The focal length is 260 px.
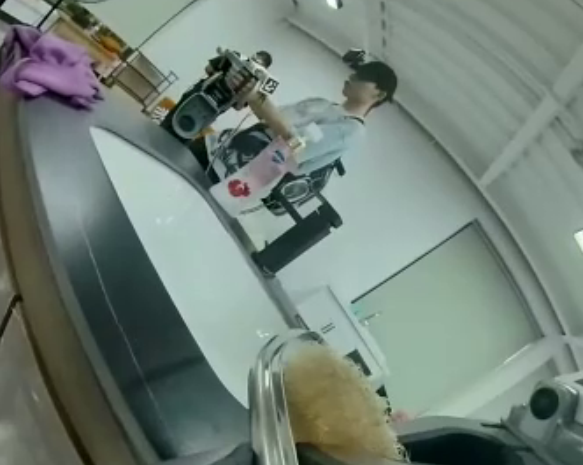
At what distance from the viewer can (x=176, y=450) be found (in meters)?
0.092

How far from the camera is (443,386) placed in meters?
2.455

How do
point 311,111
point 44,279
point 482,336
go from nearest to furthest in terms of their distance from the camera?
point 44,279
point 311,111
point 482,336

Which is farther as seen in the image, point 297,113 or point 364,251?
point 364,251

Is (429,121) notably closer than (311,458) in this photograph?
No

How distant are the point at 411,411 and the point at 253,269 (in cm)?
313.3

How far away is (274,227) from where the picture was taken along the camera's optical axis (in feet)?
9.654

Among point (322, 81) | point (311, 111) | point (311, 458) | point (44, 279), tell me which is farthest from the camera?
point (322, 81)

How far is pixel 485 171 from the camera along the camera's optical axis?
104.57 inches

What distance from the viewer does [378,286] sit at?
287.2 cm

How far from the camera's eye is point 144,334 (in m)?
0.137

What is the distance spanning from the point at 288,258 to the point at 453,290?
9.483 feet

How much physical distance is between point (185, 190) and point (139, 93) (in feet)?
14.017

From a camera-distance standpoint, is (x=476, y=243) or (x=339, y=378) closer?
(x=339, y=378)

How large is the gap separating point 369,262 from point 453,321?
1.176 m

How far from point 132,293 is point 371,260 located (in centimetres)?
296.8

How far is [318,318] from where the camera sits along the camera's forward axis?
2.369 metres

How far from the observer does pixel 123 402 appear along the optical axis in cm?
9.1

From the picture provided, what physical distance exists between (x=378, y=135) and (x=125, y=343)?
354.3cm

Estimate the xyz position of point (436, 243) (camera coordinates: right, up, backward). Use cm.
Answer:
(161.6, -5.1, -284.9)

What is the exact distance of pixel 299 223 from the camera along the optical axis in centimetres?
52.6

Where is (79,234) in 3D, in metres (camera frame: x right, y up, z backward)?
(-0.137, 0.007, -0.148)

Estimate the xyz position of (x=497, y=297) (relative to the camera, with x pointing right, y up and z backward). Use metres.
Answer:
(2.364, -0.585, -2.580)
